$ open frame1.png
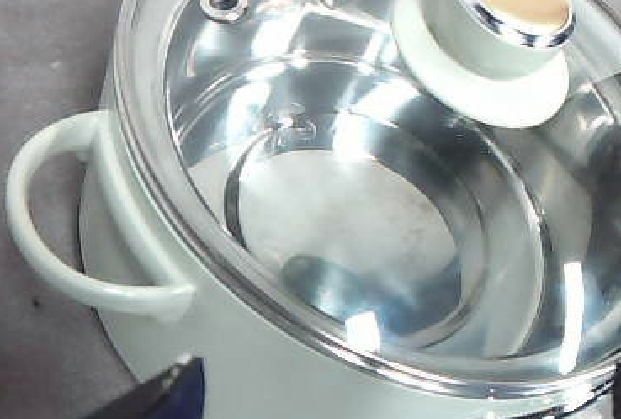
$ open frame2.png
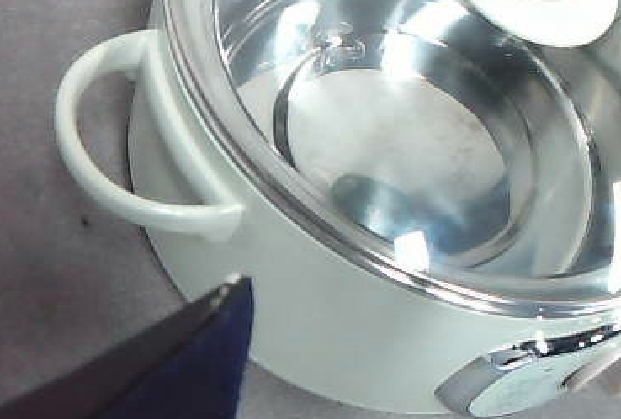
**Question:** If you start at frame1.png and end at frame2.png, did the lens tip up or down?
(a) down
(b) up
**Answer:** (a)

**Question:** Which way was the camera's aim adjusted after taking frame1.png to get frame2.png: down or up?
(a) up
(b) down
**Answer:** (b)

